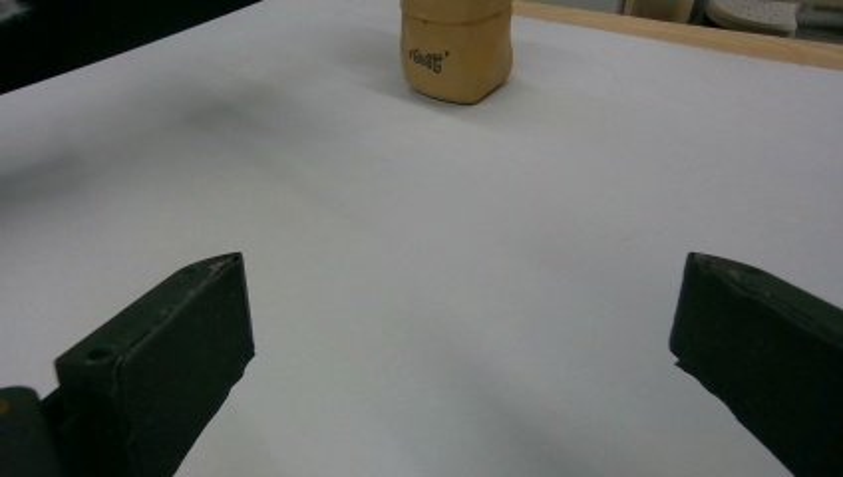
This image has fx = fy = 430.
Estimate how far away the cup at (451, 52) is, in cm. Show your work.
Physical size ≈ 8.0 cm
Endpoints: (400, 52), (511, 52)
Size in the image = 511 - 400 = 111 px
Distance from the camera = focal length × physical size / size in the image = 430 × 8.0 / 111 = 31.0 cm
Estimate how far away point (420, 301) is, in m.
0.195
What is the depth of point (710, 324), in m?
0.080
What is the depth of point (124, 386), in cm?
5.6
